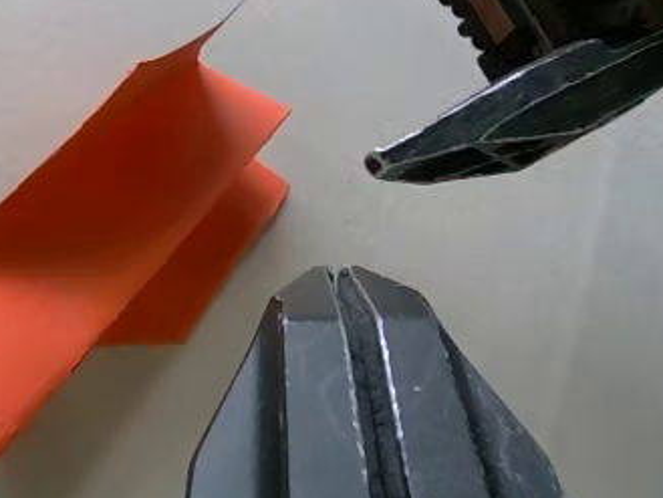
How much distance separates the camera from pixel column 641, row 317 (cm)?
Pixel column 641, row 317 sits about 32.0 cm away.
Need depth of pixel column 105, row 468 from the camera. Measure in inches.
Approximately 7.0 in.
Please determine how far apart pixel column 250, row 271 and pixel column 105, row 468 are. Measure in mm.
About 79 mm, straight-line.
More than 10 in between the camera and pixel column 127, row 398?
nope
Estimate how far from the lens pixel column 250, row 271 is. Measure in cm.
Roughly 23.7 cm from the viewpoint.
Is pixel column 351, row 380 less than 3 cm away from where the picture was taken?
nope
